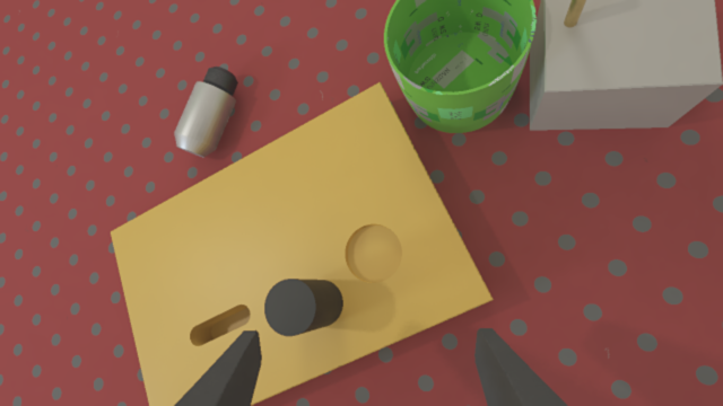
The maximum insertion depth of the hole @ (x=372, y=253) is 5 mm.
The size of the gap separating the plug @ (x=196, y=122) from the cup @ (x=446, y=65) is 105 mm.
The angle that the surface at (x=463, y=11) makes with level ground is 86 degrees.
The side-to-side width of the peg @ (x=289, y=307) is 22 mm.
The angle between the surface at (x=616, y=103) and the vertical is 0 degrees.
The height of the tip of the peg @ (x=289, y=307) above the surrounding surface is 35 mm.
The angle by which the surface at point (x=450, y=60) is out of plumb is 90 degrees.
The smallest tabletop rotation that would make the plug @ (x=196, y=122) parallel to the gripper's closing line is 68 degrees.
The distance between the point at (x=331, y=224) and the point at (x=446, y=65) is 106 mm.
